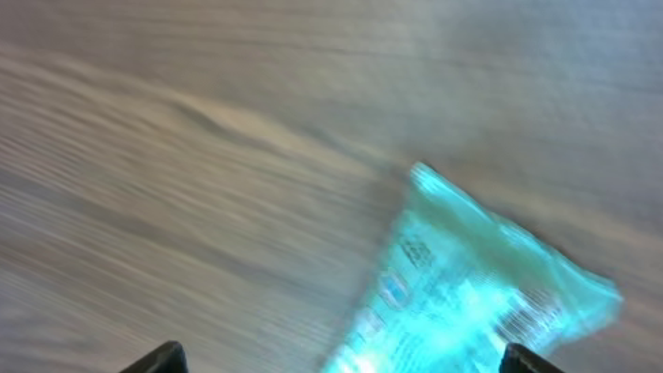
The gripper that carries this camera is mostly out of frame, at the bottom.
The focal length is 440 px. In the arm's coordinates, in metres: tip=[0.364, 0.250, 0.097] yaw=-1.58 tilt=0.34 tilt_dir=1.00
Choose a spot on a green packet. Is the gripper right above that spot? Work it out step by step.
Green packet: pixel (478, 289)
Where the gripper would land: (410, 232)
Gap right in the picture ≈ 0.029 m
Gap up in the picture ≈ -0.022 m
Picture right, in the arm's axes = (cos(yaw), sin(yaw)) = (cos(-1.58), sin(-1.58)) = (-0.009, -1.000)
Picture up, in the arm's axes = (-sin(yaw), cos(yaw)) = (1.000, -0.009)
Move = gap right * picture right + gap up * picture up = 0.029 * (-0.009, -1.000) + (-0.022) * (1.000, -0.009) = (-0.022, -0.029) m
New position = tip + move = (0.364, 0.250) + (-0.022, -0.029) = (0.342, 0.221) m
Length of the move = sqrt((-0.022)^2 + (-0.029)^2) = 0.036 m
Lined up (within 0.02 m)? 0.036 >= 0.02, so no
